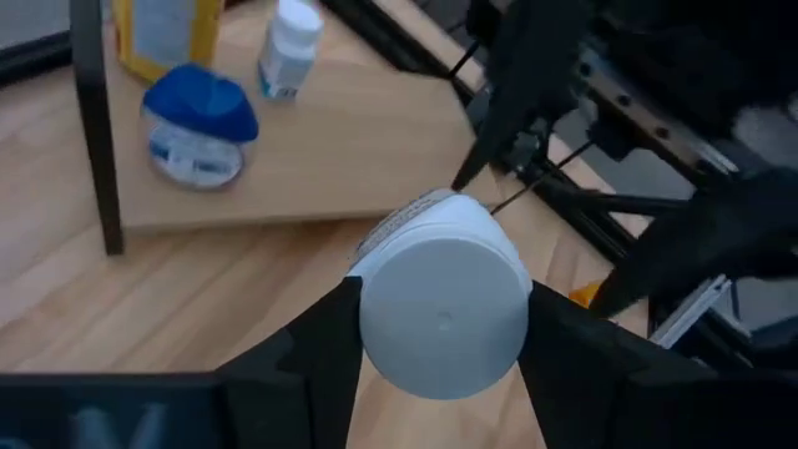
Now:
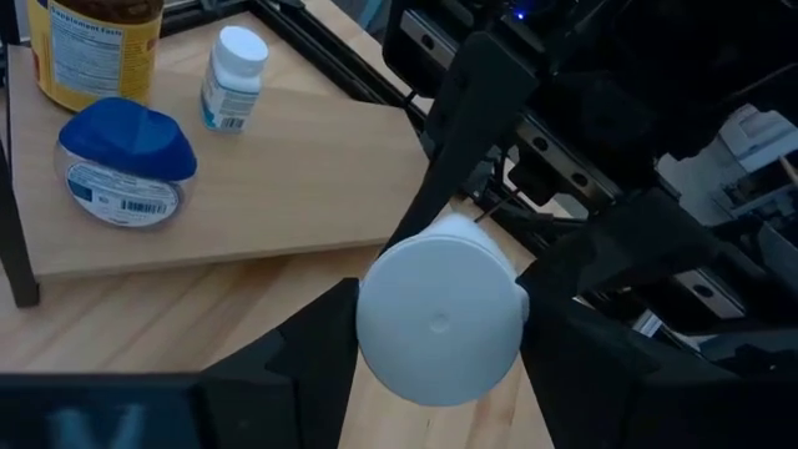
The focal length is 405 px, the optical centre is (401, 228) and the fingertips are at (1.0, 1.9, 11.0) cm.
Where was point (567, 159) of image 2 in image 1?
[650, 114]
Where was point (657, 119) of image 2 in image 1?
[749, 70]
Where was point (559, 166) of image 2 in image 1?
[641, 121]
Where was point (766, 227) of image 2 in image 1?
out of view
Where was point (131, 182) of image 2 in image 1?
[202, 144]
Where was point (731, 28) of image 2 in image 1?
out of view
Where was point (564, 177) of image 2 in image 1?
[645, 131]
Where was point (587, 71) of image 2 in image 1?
[675, 27]
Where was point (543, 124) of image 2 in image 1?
[626, 81]
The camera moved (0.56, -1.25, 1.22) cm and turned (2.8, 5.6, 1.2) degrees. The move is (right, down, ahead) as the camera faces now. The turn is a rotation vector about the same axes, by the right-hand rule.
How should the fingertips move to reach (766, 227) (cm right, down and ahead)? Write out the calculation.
In image 1: out of view, so can't triangulate
Depth ~ 13.0 cm
Right of the camera ~ 11.9 cm
Down from the camera ~ 0.0 cm
Offset = (right, down, depth) - fingertips = (11.9, 0.0, 13.0) - (1.0, 1.9, 11.0) = (10.9, -1.9, 2.0) cm
Between the fingers? no
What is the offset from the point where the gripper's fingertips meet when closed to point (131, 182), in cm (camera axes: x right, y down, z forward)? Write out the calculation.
In image 1: (202, 144)
Lens distortion: small, but the shift is too small to rely on once the turn is undone
Depth ~ 24.3 cm
Right of the camera ~ -16.4 cm
Down from the camera ~ -2.8 cm
Offset = (right, down, depth) - fingertips = (-16.4, -2.8, 24.3) - (1.0, 1.9, 11.0) = (-17.4, -4.7, 13.3) cm
Between the fingers? no
